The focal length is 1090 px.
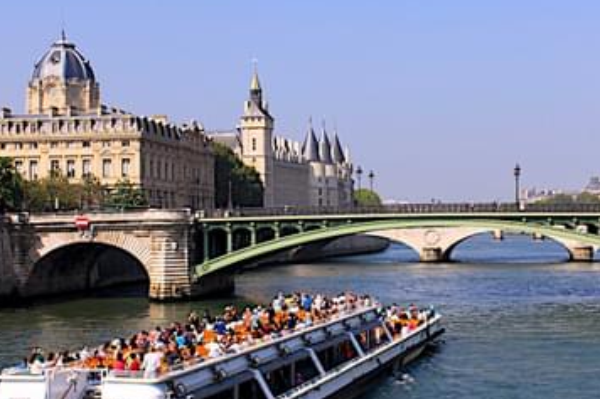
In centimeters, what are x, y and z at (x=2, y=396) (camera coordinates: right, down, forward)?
(-681, 453, 2545)

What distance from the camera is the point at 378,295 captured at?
246ft

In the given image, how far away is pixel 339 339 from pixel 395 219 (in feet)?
115

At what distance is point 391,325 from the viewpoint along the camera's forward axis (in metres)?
46.9

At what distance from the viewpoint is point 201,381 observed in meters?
27.6

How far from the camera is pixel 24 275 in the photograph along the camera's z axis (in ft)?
242

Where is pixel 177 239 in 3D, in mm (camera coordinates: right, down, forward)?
(-8076, 2698, 73092)

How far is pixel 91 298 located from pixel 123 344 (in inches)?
1886

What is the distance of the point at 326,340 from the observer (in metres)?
37.6

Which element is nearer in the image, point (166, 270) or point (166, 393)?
point (166, 393)

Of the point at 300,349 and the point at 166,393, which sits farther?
the point at 300,349

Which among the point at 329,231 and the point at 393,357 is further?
the point at 329,231

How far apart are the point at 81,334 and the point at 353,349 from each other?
63.8ft

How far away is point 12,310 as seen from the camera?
68045 mm

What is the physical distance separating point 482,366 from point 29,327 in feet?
86.4

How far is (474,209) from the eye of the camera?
244 ft

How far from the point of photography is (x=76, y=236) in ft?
243

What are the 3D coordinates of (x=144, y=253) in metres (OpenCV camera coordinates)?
(-10.36, 3.61, 73.60)

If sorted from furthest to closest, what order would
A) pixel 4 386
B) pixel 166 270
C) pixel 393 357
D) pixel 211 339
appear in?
pixel 166 270
pixel 393 357
pixel 211 339
pixel 4 386

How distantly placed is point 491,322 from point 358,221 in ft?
62.2

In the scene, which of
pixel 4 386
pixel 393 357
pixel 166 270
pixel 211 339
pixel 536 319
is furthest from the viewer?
pixel 166 270

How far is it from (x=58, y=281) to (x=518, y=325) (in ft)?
120

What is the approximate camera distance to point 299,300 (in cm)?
4539
